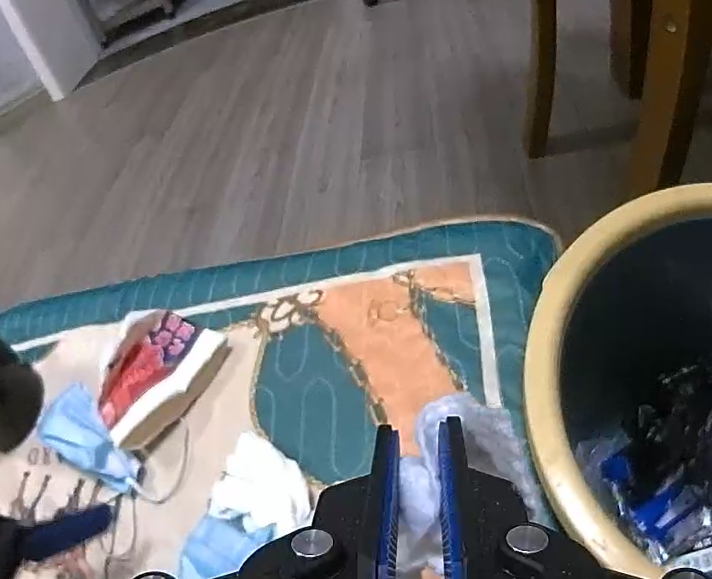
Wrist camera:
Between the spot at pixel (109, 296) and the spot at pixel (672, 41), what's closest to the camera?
Of the spot at pixel (109, 296) and the spot at pixel (672, 41), the camera is closer to the spot at pixel (672, 41).
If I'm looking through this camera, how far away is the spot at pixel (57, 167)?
The spot at pixel (57, 167) has a depth from the camera of 122.9cm.
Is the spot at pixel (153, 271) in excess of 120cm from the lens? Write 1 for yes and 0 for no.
0
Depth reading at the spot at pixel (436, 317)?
From the viewpoint of this photo, the spot at pixel (436, 317) is 30.2cm away.
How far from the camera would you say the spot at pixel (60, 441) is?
The spot at pixel (60, 441) sits 29.9cm from the camera.
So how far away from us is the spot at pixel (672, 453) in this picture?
The distance from the camera to the spot at pixel (672, 453) is 30.3cm.
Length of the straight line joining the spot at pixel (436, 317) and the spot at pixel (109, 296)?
The estimated distance from the spot at pixel (109, 296) to the spot at pixel (436, 317) is 27.3cm.
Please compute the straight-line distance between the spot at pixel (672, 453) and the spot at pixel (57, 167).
distance from the spot at pixel (672, 453) to the spot at pixel (57, 167) is roughly 145.3cm
